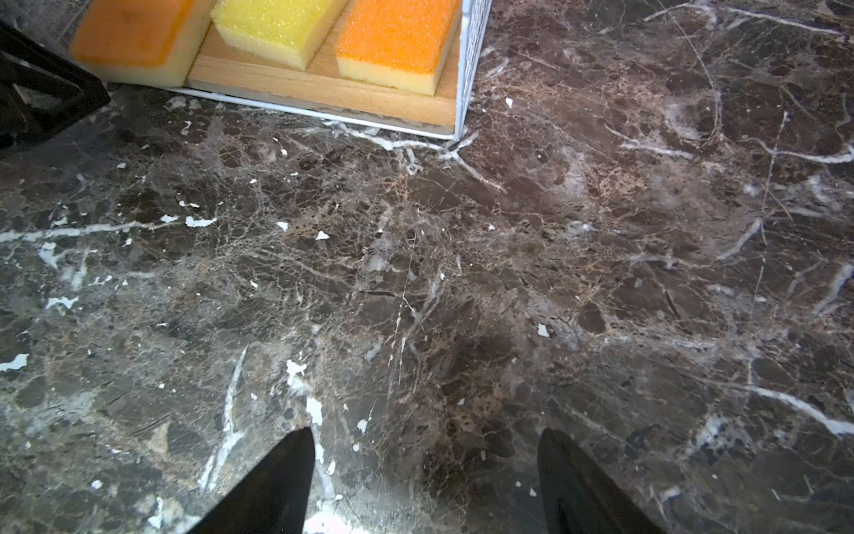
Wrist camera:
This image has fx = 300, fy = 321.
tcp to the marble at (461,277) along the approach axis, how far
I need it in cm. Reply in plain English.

10.6 cm ahead.

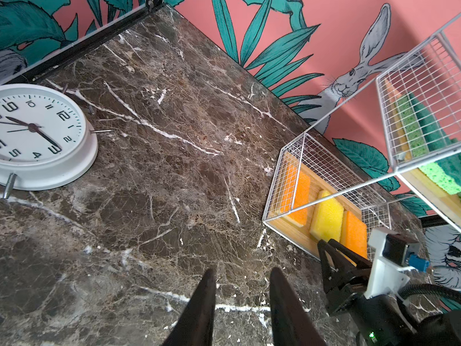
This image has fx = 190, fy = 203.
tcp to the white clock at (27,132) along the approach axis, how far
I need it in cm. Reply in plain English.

15.6 cm ahead.

